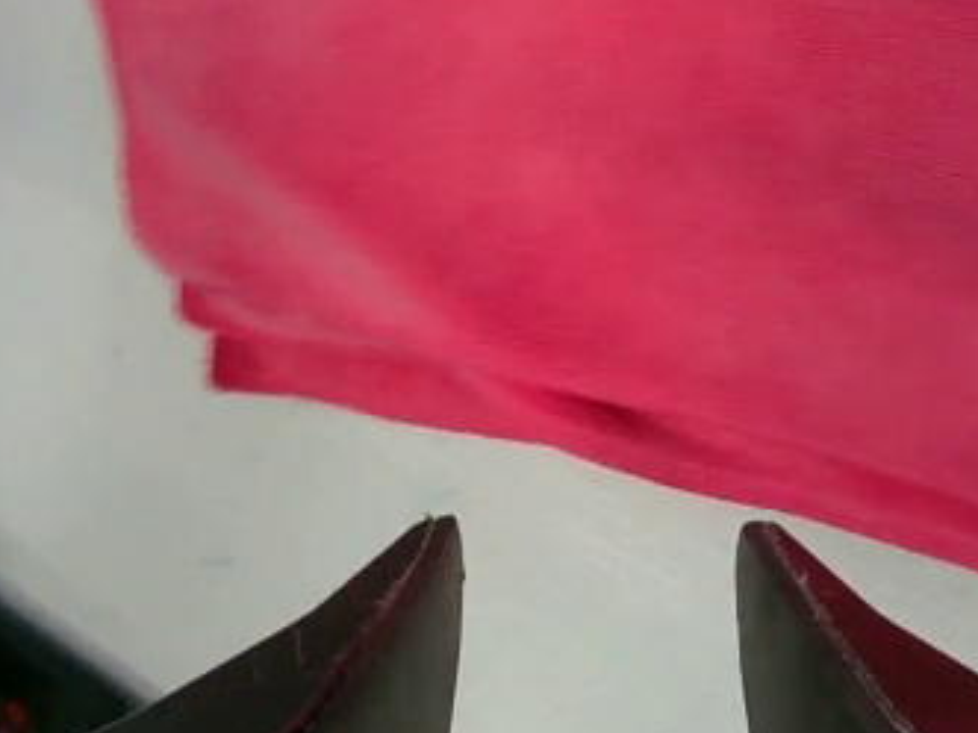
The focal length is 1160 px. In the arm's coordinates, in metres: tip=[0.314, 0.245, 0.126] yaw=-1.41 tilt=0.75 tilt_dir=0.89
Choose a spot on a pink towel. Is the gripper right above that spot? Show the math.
Pink towel: at (894, 154)
Spot straight below the gripper: (875, 350)
Gap right in the picture ≈ 0.001 m
Gap up in the picture ≈ 0.039 m
Picture right, in the arm's axes = (cos(yaw), sin(yaw)) = (cos(-1.41), sin(-1.41)) = (0.160, -0.987)
Picture up, in the arm's axes = (-sin(yaw), cos(yaw)) = (0.987, 0.160)
Move = gap right × picture right + gap up × picture up = 0.001 × (0.160, -0.987) + 0.039 × (0.987, 0.160) = (0.039, 0.005) m
Goal = tip + move = (0.314, 0.245) + (0.039, 0.005) = (0.353, 0.250) m
Length of the move = √(0.039² + 0.005²) = 0.039 m
Lined up (within 0.02 m)? 0.039 ≥ 0.02, so no
